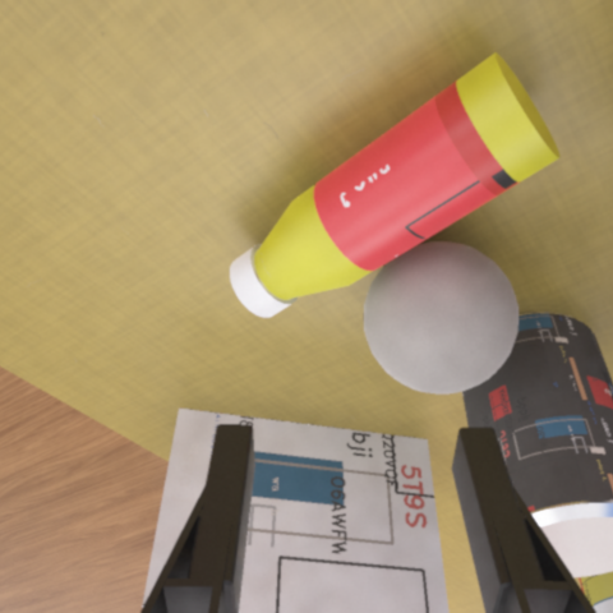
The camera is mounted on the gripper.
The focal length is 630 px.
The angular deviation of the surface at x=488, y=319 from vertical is 40°.
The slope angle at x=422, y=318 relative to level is 50°.
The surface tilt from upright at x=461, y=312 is 40°.
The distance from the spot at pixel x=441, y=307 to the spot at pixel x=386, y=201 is 4.9 centimeters.
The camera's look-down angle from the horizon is 43°.
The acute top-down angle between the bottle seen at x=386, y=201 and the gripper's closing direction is 43°.
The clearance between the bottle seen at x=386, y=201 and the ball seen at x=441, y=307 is 0.6 centimeters.
